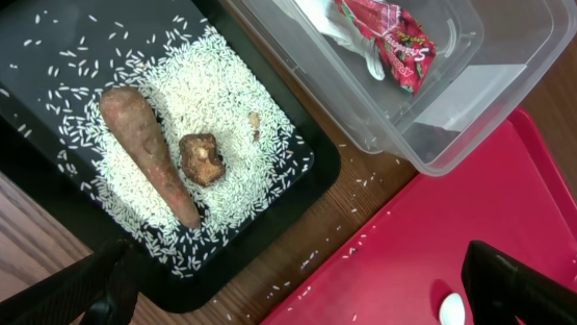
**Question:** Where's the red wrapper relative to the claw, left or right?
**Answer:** right

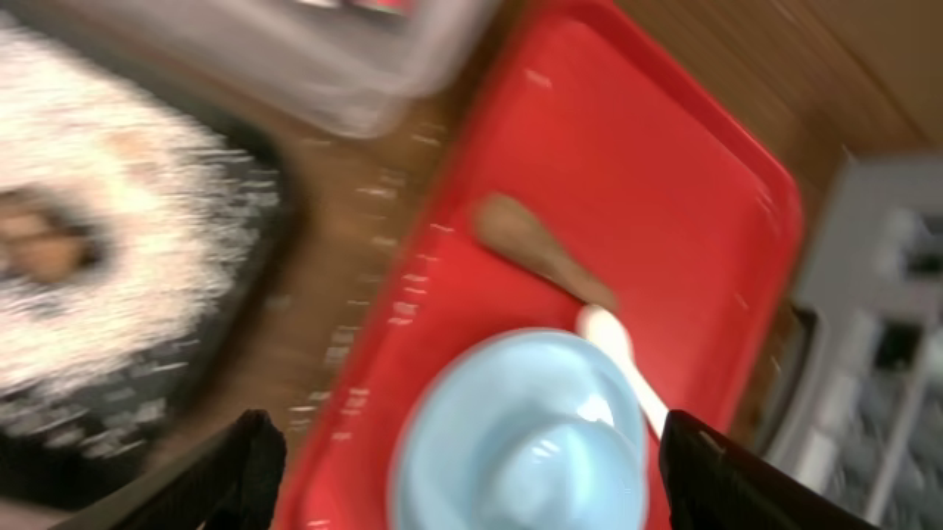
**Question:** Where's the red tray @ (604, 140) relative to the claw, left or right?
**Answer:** right

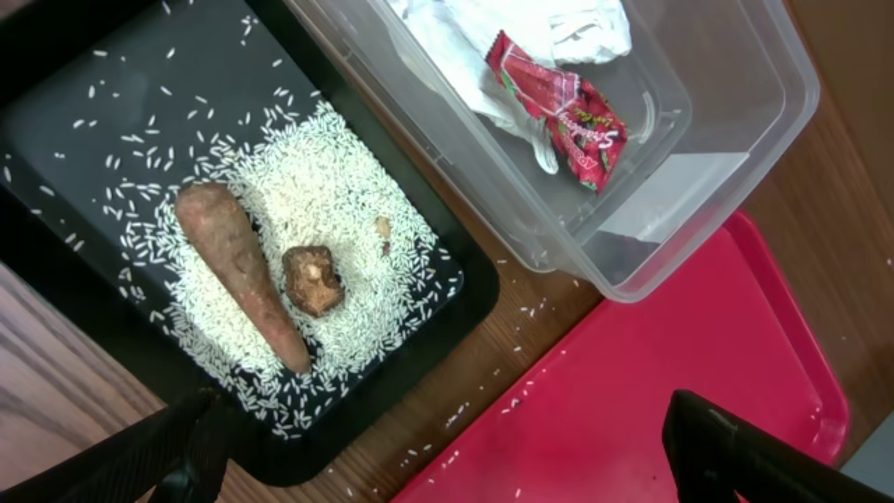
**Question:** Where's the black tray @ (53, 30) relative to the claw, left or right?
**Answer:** left

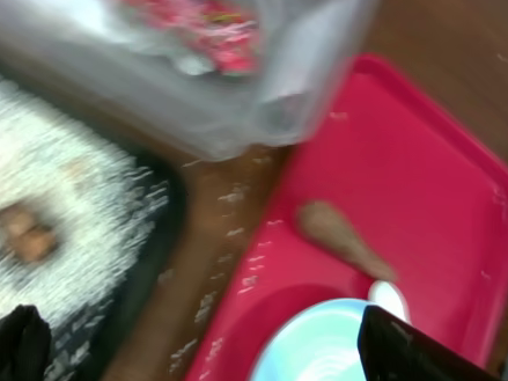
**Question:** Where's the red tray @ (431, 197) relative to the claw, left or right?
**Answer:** right

